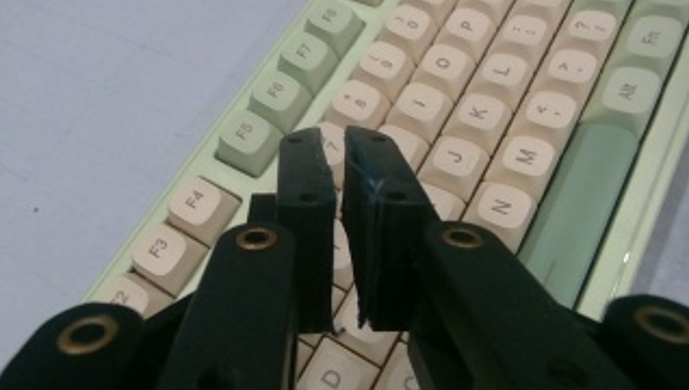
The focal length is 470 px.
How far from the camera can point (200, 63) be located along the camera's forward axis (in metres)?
0.229

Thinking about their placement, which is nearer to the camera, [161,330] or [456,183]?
[161,330]

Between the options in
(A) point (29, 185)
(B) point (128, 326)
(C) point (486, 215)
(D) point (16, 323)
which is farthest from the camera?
(A) point (29, 185)

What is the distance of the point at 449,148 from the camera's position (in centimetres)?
15.1

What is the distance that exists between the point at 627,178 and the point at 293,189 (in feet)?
0.380

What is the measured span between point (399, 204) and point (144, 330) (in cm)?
4.4

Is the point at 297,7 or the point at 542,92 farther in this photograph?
the point at 297,7

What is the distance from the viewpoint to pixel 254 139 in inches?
6.12

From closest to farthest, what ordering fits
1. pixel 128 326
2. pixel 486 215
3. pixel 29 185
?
pixel 128 326, pixel 486 215, pixel 29 185

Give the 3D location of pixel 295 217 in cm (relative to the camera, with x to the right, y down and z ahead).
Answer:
(-0.9, 0.4, 8.1)

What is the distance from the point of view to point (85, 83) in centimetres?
23.6

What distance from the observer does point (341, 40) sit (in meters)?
0.174

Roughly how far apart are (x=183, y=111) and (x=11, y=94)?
108 mm

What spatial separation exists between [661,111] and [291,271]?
0.145 m

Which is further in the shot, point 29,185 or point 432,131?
point 29,185

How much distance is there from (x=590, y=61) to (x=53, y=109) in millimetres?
241

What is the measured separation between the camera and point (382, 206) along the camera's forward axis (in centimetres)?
8.0

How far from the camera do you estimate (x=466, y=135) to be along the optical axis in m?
0.156

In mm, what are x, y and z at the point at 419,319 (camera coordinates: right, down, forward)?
(13, 21, 82)

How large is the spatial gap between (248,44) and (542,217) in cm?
16.0

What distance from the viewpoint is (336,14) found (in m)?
0.176

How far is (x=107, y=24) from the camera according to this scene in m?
0.255

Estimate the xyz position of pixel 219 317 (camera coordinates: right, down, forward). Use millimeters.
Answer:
(-16, 16, 59)
